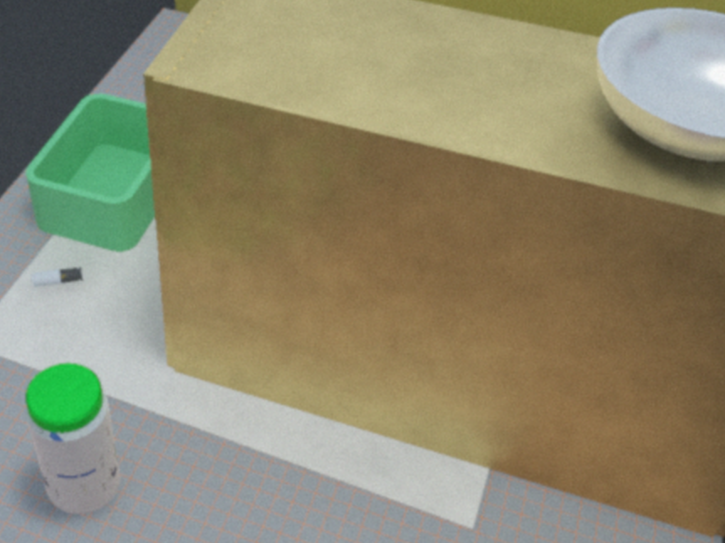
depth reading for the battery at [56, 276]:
36.1 inches
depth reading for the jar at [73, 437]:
26.7 inches
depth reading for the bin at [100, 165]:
41.4 inches
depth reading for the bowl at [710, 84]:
26.3 inches
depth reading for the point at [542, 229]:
24.9 inches
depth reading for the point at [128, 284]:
36.8 inches
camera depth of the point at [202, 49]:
25.9 inches
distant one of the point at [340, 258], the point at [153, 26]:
the point at [153, 26]
